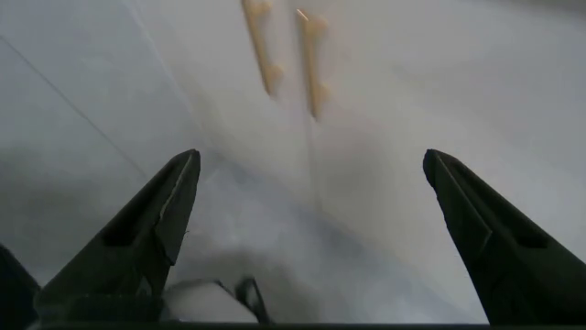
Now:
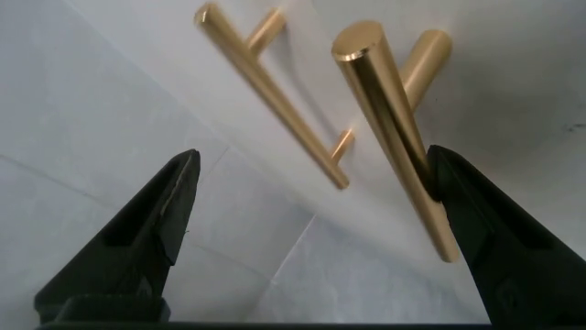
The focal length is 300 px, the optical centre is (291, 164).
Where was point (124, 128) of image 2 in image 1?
[81, 30]
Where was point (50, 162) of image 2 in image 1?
[12, 36]
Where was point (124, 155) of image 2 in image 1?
[76, 52]
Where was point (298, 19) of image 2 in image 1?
out of view
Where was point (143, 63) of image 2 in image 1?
out of view
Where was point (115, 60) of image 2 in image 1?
out of view
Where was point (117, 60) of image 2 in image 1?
out of view
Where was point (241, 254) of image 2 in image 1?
hidden
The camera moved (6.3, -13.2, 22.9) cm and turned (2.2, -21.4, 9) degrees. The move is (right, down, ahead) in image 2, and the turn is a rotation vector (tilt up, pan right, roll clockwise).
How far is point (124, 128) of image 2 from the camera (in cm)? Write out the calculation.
In image 1: (81, 30)
Lens distortion: small
Corrected for the turn = (81, 30) rotated by (-2.2, 21.4, -9) degrees = (206, 85)
Disparity in x = 206 − 124 = 82 px
Pixels from centre = 206 − 291 = -85 px
Depth = (focal length × move right − pixels from centre × move ahead) / disparity = (300 × 6.3 − (-85) × 22.9) / 82 = (1890 − (-1946.5)) / 82 = 3836.5 / 82 = 46.8 cm
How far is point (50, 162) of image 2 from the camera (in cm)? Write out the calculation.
In image 1: (12, 36)
Lens distortion: small
Corrected for the turn = (12, 36) rotated by (-2.2, 21.4, -9) degrees = (163, 103)
Disparity in x = 163 − 50 = 113 px
Pixels from centre = 163 − 291 = -128 px
Depth = (focal length × move right − pixels from centre × move ahead) / disparity = (300 × 6.3 − (-128) × 22.9) / 113 = (1890 − (-2931.2)) / 113 = 4821.2 / 113 = 42.7 cm
